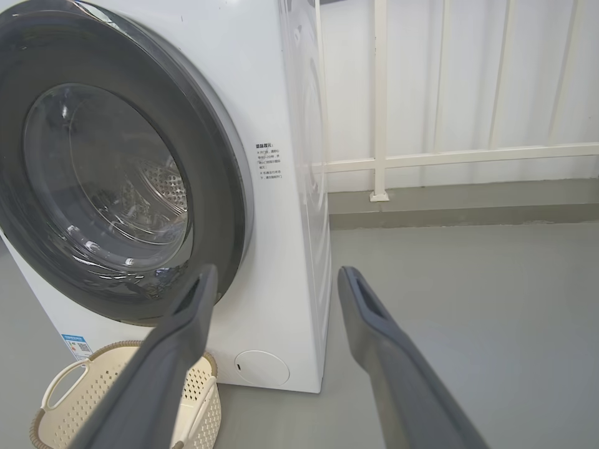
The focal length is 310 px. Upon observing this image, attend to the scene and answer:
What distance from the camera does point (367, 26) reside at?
0.922 metres

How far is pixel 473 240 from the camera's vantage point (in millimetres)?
998

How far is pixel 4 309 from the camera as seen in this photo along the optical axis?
87.7cm

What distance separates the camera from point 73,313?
575mm

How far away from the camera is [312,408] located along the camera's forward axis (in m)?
0.544

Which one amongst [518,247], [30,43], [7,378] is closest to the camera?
[30,43]

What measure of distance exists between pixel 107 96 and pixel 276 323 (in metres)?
0.414

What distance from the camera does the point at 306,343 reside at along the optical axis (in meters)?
0.491

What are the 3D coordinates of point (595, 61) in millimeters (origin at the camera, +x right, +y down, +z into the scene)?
(860, -474, 921)

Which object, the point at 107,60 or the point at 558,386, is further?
the point at 558,386

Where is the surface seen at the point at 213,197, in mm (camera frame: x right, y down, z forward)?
(-105, -33, 364)

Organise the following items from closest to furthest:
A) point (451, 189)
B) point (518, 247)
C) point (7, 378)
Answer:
point (7, 378) → point (518, 247) → point (451, 189)

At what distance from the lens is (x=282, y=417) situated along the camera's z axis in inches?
20.99

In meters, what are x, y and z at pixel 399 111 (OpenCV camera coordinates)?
(0.328, -0.373, 1.042)

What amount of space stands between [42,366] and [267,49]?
34.55 inches

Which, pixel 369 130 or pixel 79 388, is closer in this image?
pixel 79 388

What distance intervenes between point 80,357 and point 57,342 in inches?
6.73

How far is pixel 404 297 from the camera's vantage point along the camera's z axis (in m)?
0.789

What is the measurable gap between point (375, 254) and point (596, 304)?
19.78 inches

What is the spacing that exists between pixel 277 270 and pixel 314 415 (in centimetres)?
28.7

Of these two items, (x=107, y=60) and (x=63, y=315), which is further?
(x=63, y=315)

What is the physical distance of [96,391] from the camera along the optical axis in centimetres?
53.0

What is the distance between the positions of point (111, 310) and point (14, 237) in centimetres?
20.2
